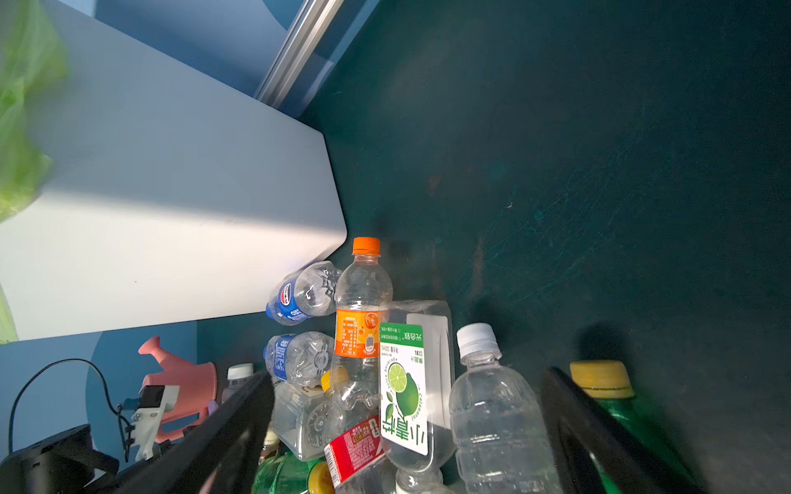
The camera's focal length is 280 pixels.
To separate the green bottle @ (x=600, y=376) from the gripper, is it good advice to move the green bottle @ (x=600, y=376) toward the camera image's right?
Yes.
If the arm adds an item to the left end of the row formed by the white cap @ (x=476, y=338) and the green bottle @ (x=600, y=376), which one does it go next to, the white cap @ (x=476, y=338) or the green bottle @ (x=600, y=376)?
The white cap.
